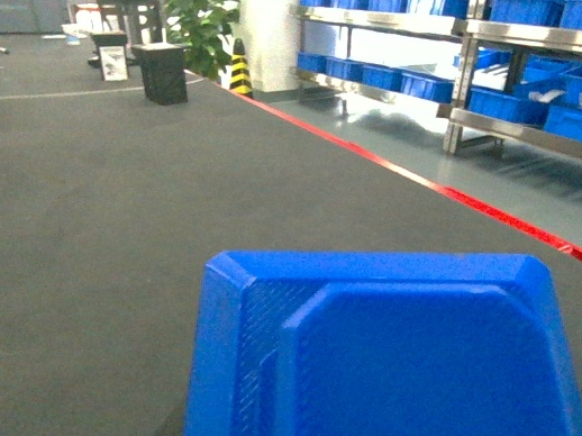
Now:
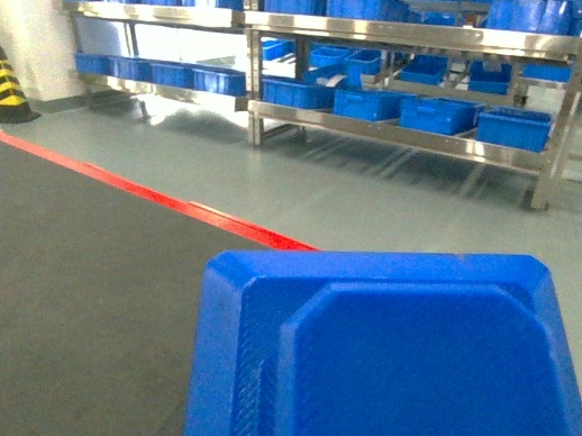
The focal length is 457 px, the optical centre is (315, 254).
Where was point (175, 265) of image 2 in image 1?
[454, 240]
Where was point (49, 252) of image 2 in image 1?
[349, 212]
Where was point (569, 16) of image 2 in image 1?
out of view
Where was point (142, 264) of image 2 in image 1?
[425, 234]
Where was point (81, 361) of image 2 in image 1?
hidden
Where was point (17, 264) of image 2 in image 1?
[328, 216]
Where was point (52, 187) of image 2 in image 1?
[334, 162]
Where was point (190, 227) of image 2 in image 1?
[458, 212]
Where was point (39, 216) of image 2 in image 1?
[332, 183]
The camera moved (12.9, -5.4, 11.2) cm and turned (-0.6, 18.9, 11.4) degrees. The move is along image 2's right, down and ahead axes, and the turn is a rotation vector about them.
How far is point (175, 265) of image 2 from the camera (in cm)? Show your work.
Same point in image 1: (454, 240)
Lens distortion: small
With the camera's turn undone = (454, 240) rotated by (0.6, -18.9, -11.4) degrees = (294, 224)
Disparity in x = 294 - 175 = 119 px
Pixels from centre = 294 - 315 = -21 px
Depth = (focal length * move right - pixels from centre * move ahead) / disparity = (457 * 12.9 - (-21) * 11.2) / 119 = (5895.3 - (-235.2)) / 119 = 6130.5 / 119 = 51.5 cm
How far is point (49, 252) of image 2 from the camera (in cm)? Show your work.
Same point in image 1: (349, 212)
Lens distortion: small
With the camera's turn undone = (349, 212) rotated by (0.6, -18.9, -11.4) degrees = (187, 215)
Disparity in x = 187 - 49 = 138 px
Pixels from centre = 187 - 315 = -128 px
Depth = (focal length * move right - pixels from centre * move ahead) / disparity = (457 * 12.9 - (-128) * 11.2) / 138 = (5895.3 - (-1433.6)) / 138 = 7328.9 / 138 = 53.1 cm
